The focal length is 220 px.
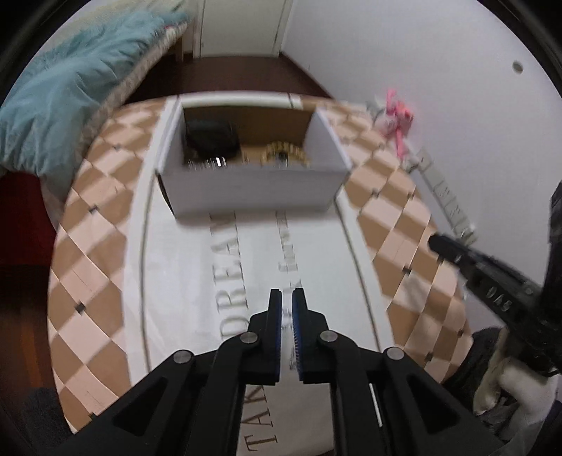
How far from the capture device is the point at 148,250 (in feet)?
0.626

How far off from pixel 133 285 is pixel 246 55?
2.471 meters

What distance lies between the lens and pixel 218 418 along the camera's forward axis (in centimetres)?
3.9

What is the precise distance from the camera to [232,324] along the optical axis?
0.586 feet

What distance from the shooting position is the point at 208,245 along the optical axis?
0.683 ft

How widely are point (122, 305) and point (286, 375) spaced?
0.169 metres

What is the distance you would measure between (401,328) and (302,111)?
0.298 meters

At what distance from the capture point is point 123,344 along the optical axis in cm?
14.3

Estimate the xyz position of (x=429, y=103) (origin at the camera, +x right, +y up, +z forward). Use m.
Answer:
(0.607, 0.559, 0.601)

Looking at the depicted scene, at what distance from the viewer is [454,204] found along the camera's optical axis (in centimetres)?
64.4

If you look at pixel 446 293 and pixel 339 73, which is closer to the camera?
pixel 446 293

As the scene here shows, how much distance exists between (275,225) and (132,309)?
17.5cm

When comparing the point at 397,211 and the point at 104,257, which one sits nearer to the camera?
the point at 104,257

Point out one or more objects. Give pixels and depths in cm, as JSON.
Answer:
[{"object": "open white cardboard box", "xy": [253, 186], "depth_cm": 19.5}, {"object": "white lettered cloth", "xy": [217, 280], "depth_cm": 19.5}]

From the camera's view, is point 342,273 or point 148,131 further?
point 148,131

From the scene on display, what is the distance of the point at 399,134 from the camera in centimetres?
77.5

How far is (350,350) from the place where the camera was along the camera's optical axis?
0.225 ft

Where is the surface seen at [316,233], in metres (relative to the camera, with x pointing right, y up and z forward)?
(0.038, 0.007, 0.242)
